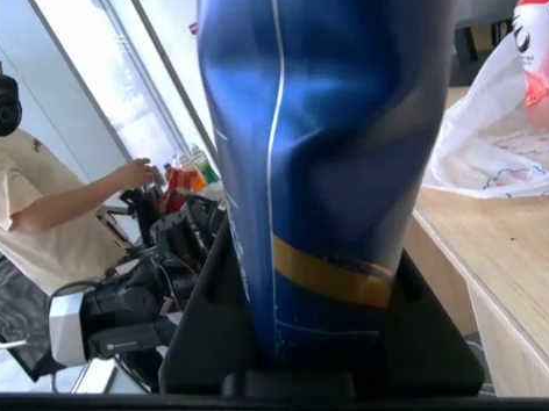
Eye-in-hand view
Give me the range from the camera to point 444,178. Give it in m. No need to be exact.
approximately 0.50 m
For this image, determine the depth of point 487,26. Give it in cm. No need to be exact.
approximately 84 cm
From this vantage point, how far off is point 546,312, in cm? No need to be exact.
approximately 30 cm
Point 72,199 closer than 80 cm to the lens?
no
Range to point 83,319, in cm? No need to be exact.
approximately 62 cm
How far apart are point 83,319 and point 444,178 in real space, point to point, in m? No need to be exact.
approximately 0.59 m
